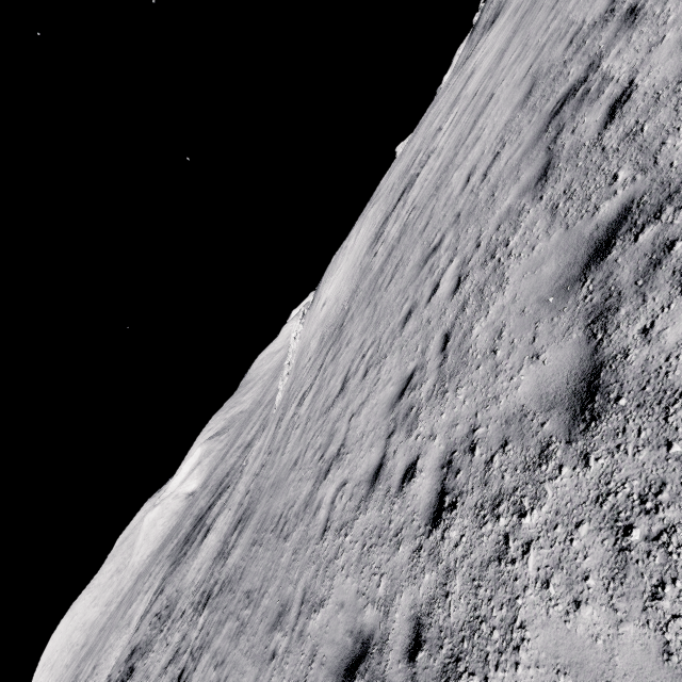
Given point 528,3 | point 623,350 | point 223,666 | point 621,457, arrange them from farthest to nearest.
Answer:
point 528,3 > point 223,666 > point 623,350 > point 621,457

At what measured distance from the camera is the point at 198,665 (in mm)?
13164

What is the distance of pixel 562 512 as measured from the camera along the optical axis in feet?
9.12

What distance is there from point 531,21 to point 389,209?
10.4 m

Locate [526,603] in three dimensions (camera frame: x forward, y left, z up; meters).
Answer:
(2.72, -1.48, -2.09)

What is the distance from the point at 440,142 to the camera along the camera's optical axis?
16.8 metres

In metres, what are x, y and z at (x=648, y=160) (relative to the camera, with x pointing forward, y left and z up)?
(3.59, -3.24, 1.90)

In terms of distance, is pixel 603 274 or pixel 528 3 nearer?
pixel 603 274

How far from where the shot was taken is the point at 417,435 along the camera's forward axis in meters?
5.56

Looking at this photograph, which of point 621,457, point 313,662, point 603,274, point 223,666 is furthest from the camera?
point 223,666

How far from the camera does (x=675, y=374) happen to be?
2.46 meters

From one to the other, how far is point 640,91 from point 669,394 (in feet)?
13.5

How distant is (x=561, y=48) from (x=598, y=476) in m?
9.24

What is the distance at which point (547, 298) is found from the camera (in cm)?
410

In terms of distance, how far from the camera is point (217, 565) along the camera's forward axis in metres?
20.9

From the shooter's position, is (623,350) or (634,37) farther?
(634,37)

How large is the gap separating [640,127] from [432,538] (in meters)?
5.39

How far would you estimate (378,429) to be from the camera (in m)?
7.14

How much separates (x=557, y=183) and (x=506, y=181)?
1.95 meters

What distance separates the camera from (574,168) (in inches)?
188

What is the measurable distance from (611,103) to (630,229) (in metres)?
2.61

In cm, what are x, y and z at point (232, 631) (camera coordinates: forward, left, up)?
(1081, 343, -921)
